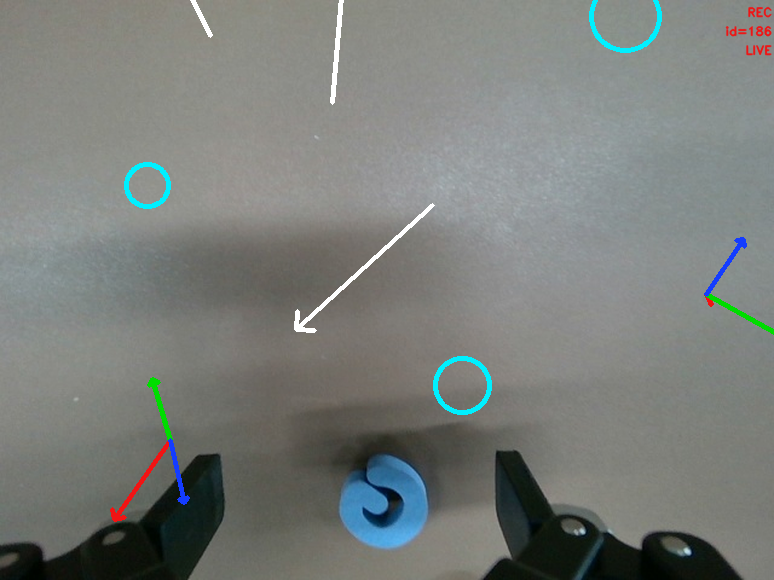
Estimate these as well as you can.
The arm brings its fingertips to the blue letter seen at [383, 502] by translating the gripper 0.9 cm to the right, 1.7 cm down and 0.3 cm forward.
